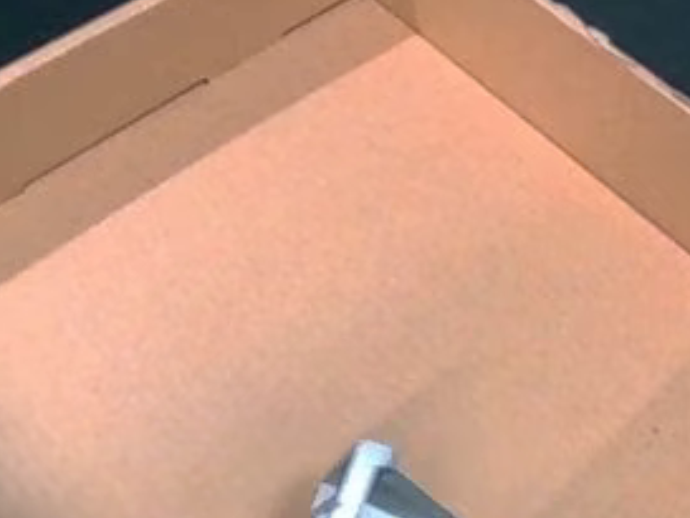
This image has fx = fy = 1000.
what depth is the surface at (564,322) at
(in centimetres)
26.4 cm
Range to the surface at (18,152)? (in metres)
0.250 m
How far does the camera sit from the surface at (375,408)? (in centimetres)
24.2 cm
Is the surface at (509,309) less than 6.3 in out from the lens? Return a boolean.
False
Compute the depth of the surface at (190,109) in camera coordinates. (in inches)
11.2 in
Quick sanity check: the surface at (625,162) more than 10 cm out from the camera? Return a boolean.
True
